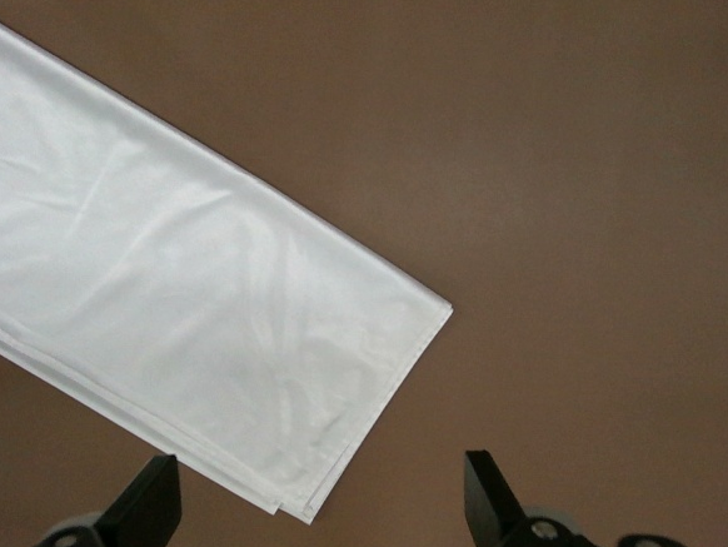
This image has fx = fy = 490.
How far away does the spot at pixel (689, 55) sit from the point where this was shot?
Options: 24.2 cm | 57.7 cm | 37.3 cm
57.7 cm
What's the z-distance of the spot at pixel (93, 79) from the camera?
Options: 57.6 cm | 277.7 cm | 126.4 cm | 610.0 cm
57.6 cm
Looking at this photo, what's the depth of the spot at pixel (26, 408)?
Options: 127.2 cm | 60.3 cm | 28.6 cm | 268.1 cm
60.3 cm
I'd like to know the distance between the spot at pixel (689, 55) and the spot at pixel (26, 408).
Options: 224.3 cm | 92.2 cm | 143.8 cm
92.2 cm
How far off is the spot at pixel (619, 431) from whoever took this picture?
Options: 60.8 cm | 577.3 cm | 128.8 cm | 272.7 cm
60.8 cm
